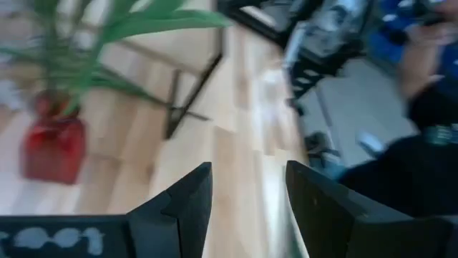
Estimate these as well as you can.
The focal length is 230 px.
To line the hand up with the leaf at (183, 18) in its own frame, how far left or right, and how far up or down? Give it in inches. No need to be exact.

It's 2 in left and 3 in up in the gripper's frame.

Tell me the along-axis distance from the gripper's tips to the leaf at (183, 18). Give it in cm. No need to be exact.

10 cm from the fingertips.

